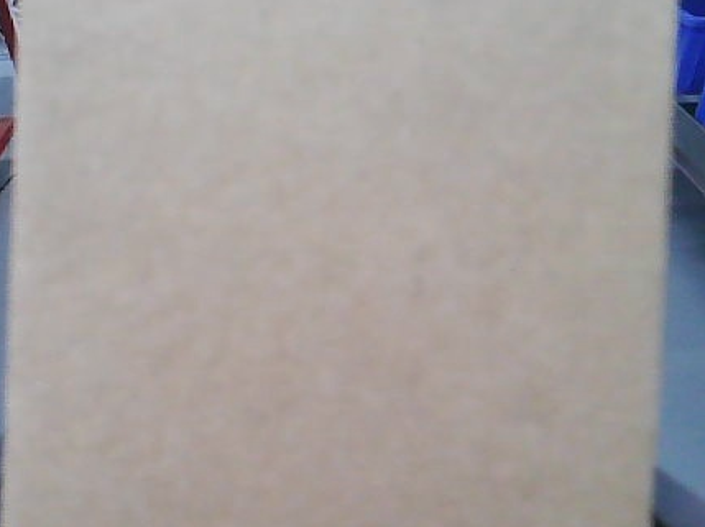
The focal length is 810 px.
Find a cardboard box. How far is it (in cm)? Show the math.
Position in the image: (334, 273)
Endpoints: (10, 259), (663, 281)
Size in the image = sqrt((663 - 10)^2 + (281 - 259)^2) = 653 px
Real size ≈ 5.4 cm
Distance from the camera = focal length * real size / size in the image = 810 * 5.4 / 653 = 6.7 cm
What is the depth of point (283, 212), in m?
0.067
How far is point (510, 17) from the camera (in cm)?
6.7
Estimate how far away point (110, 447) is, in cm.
6.8
